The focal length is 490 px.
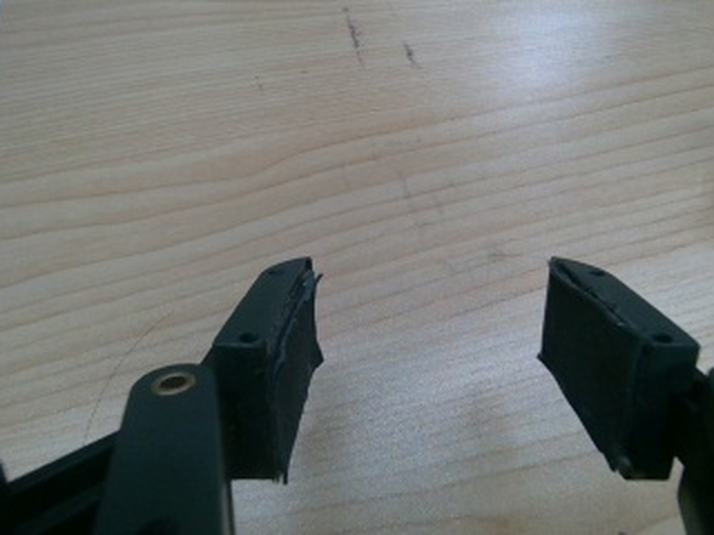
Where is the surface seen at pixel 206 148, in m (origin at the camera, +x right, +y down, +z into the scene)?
(-0.054, -0.043, 0.179)

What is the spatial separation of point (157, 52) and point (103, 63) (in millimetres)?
22

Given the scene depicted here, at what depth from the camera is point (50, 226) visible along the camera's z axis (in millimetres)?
163

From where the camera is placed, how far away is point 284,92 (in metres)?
0.192

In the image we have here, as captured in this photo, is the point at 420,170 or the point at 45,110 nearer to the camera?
the point at 420,170

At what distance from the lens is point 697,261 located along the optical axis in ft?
0.486

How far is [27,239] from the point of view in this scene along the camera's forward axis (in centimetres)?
16.1

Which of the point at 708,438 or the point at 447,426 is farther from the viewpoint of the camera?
the point at 447,426

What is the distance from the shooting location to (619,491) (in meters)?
0.116

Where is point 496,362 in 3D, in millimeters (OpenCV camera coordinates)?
(39, 27, 134)

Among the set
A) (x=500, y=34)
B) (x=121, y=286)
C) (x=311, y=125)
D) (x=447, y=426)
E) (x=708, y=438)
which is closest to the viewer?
(x=708, y=438)

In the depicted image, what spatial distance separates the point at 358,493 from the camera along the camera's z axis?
119 mm

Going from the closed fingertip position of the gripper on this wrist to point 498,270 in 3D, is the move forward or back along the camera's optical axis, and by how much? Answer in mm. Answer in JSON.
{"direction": "forward", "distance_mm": 38}

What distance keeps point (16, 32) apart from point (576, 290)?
0.827ft

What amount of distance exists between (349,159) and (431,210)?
0.119 feet

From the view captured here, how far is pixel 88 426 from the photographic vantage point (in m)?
0.130

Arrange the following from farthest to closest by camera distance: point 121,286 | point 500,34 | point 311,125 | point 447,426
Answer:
point 500,34, point 311,125, point 121,286, point 447,426

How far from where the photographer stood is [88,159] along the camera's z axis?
0.583 ft

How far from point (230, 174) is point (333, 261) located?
0.052 meters

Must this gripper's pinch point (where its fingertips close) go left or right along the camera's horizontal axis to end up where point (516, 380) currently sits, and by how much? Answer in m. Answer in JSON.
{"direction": "right", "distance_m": 0.029}

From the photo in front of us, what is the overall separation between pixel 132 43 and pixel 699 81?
0.781 ft

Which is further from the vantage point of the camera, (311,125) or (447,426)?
(311,125)

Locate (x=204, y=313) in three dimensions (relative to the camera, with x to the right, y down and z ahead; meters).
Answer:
(-0.045, 0.014, 0.145)

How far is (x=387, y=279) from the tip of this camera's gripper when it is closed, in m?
0.038

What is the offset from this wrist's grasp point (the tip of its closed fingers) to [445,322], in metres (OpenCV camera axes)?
(0.011, 0.014, 0.030)

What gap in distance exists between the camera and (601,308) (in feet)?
0.255

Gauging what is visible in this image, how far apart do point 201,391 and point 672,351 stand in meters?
0.066
